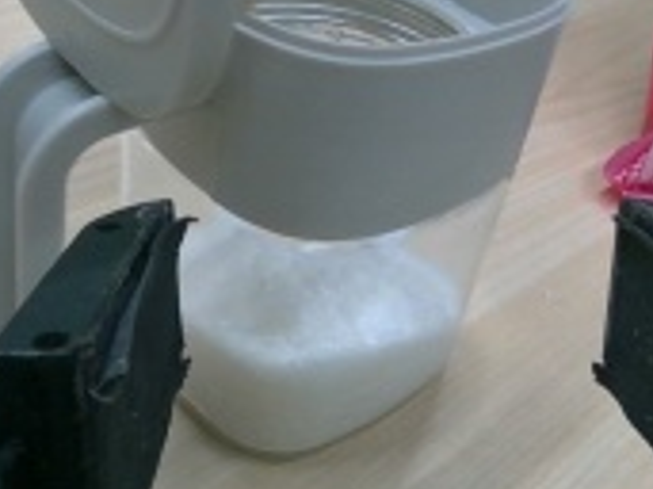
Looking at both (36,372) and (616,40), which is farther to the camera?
(616,40)

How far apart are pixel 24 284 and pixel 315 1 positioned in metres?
0.089

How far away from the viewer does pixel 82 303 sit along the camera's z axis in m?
0.077

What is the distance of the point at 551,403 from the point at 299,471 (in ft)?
0.228

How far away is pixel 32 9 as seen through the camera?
0.432ft

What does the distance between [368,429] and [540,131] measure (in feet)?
0.543

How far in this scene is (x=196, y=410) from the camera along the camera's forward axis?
0.630 ft

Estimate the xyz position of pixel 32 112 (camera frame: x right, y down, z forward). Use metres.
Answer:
(-0.047, -0.021, 0.130)

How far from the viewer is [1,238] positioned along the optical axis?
14.0 centimetres

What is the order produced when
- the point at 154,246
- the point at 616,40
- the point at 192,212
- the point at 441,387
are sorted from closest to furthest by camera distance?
1. the point at 154,246
2. the point at 192,212
3. the point at 441,387
4. the point at 616,40

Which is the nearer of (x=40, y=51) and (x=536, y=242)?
(x=40, y=51)

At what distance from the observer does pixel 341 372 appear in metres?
0.177

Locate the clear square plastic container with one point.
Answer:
(326, 315)

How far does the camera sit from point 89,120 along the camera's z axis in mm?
124

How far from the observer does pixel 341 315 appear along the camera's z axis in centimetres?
16.8

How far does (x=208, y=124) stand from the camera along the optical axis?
135 mm

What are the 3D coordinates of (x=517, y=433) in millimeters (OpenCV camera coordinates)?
(46, 45, 202)
